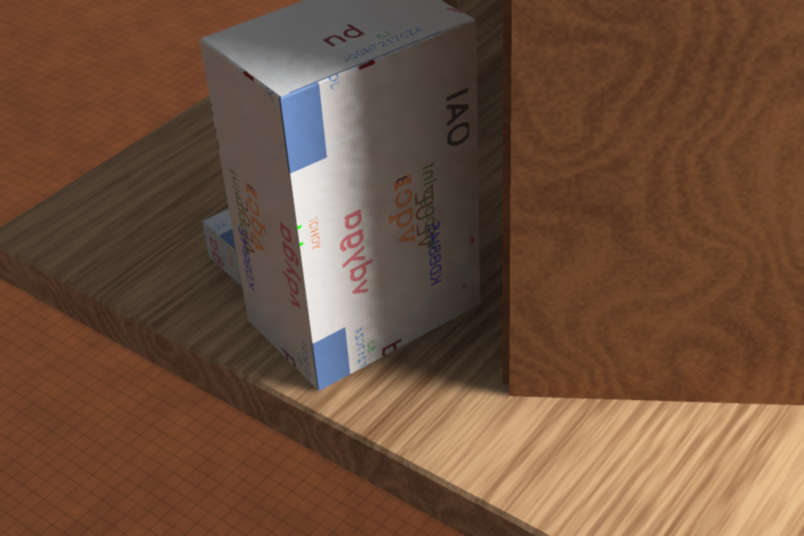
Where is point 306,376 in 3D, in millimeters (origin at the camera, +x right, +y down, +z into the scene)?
(-46, 52, 581)

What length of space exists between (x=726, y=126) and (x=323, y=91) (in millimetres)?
157

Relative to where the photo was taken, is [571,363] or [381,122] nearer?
[381,122]

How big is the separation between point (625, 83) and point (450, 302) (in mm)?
179

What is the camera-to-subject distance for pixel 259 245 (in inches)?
22.04

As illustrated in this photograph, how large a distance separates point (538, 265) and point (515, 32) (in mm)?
110

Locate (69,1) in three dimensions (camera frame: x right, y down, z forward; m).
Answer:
(-0.814, -0.654, 2.982)

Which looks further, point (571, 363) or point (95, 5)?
point (95, 5)

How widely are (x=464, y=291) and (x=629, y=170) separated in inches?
5.73

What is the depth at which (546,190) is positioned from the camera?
1.612ft

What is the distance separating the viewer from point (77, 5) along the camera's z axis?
9.718ft

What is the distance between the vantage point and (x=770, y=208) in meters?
0.487

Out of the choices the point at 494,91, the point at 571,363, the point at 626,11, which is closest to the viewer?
the point at 626,11

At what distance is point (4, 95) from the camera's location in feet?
8.658

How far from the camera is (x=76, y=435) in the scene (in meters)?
1.834

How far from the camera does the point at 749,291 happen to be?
51.4 cm

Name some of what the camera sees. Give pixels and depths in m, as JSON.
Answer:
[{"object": "box", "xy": [350, 173], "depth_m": 0.517}]

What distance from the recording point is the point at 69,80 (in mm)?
2676
